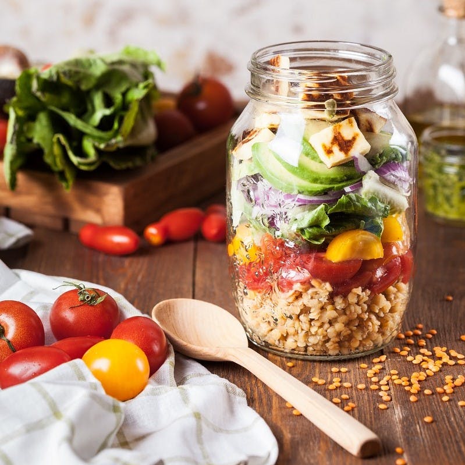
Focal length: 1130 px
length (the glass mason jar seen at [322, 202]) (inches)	6.2
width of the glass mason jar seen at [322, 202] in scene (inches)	3.7
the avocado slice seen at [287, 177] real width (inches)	0.8
